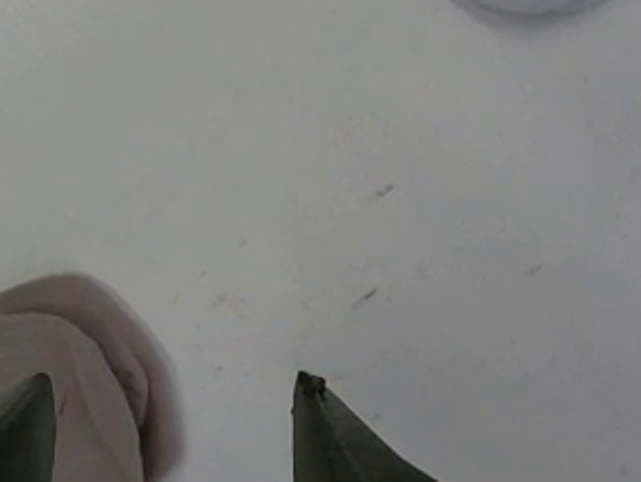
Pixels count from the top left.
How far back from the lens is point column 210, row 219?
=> ~0.298 m
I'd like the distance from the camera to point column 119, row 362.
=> ~0.285 m
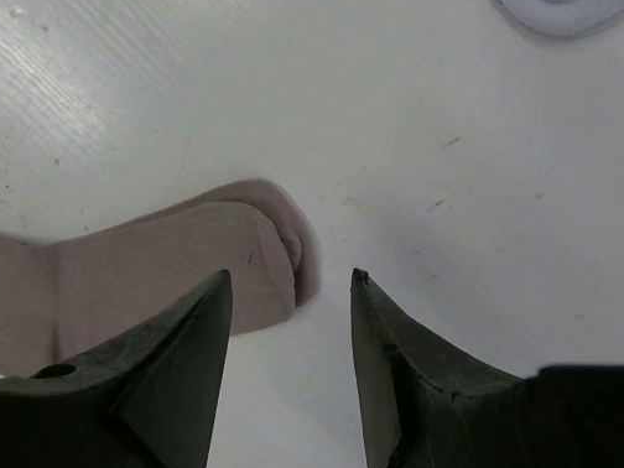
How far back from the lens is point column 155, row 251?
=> ~0.269 m
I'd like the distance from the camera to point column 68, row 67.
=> ~0.246 m
